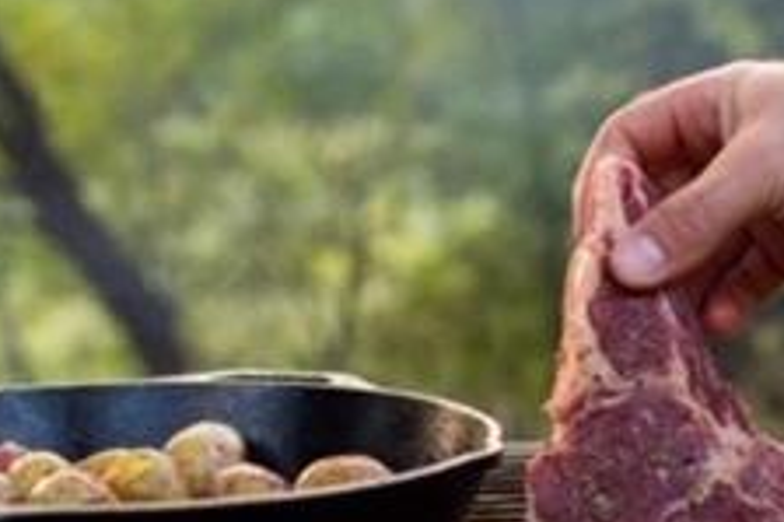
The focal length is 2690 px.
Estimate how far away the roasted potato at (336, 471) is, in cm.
90.8
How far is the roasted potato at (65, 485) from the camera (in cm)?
87.8
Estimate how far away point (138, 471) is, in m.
0.91
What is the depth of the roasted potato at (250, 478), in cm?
90.0
